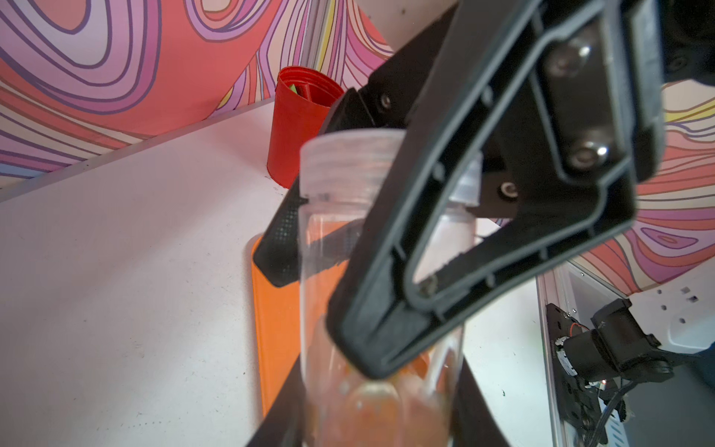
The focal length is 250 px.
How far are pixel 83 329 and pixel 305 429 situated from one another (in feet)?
0.967

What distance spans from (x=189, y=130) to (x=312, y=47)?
386 mm

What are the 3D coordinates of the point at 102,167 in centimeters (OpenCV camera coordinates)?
(-34.7, -6.6, 33.8)

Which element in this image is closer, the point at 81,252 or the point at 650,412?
the point at 81,252

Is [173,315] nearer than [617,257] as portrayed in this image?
Yes

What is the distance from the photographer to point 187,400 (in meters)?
0.229

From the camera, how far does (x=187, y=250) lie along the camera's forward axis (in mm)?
310

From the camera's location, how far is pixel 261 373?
25.9 cm

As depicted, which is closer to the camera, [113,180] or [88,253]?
[88,253]

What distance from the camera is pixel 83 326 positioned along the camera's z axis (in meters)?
0.234

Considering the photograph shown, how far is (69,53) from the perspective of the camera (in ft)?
0.956

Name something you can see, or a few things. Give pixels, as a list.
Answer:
- candies (386, 402)
- clear jar (329, 224)

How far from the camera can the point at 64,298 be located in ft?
0.793

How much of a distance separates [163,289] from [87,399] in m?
0.097

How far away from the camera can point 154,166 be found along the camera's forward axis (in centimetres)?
36.8

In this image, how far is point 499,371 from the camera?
0.368 metres

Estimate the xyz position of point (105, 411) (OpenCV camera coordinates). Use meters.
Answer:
(-0.210, 0.149, 0.207)

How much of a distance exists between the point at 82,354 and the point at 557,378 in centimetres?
59.7
